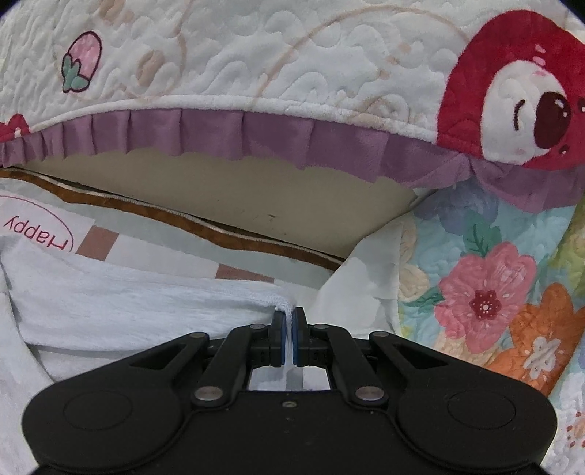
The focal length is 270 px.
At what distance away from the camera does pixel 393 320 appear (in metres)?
0.314

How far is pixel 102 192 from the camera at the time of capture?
311 millimetres

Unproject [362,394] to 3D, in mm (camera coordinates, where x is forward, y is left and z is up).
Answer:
(55, -18, -33)

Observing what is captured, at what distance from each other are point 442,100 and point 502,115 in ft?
0.171

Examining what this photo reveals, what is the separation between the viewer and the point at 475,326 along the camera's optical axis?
28.9 cm

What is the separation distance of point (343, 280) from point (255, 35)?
281mm

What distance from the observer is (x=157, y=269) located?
278mm

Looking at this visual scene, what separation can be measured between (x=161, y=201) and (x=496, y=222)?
0.404 meters

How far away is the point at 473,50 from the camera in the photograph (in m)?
0.124

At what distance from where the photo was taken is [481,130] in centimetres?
15.8

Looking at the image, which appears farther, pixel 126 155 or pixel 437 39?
pixel 126 155

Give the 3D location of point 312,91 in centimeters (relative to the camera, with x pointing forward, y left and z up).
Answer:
(19.1, -2.2, 12.4)

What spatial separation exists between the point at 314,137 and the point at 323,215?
12.6 centimetres

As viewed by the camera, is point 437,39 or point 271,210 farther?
point 271,210

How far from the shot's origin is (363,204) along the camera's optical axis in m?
0.314

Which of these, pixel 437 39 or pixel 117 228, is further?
pixel 117 228

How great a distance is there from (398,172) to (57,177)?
1.447 feet

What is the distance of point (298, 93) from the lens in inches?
7.64

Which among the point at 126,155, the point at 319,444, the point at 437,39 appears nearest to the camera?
the point at 319,444

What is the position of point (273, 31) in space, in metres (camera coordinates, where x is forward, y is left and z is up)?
(0.167, 0.008, 0.170)

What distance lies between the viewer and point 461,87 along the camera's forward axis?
0.482ft

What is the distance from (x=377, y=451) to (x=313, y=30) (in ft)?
0.776

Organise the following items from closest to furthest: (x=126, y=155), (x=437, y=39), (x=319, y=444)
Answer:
(x=319, y=444) < (x=437, y=39) < (x=126, y=155)
